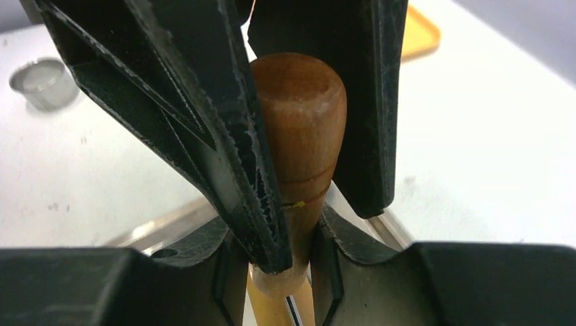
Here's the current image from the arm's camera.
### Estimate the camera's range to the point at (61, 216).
28.2 centimetres.

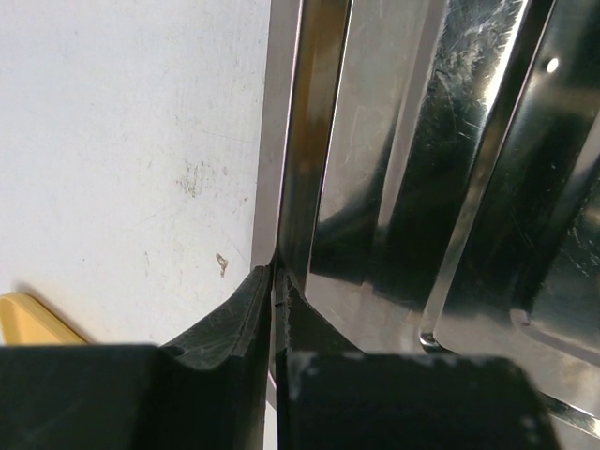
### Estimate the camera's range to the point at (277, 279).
13.7 centimetres.

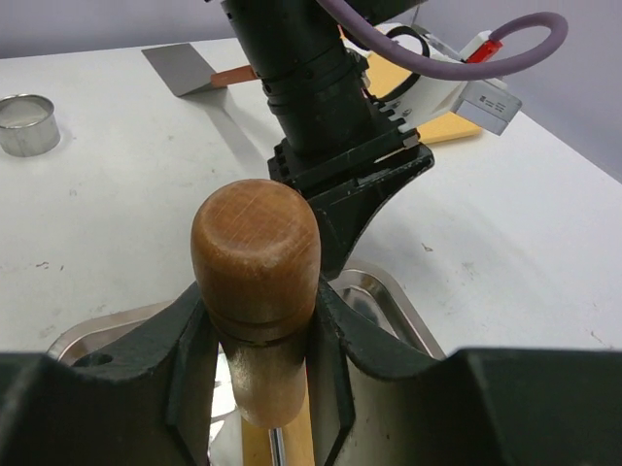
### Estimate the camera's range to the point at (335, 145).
26.1 centimetres.

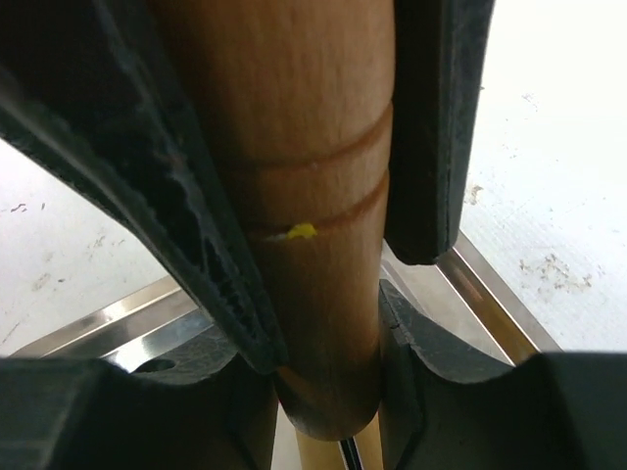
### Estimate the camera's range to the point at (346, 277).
6.2 centimetres.

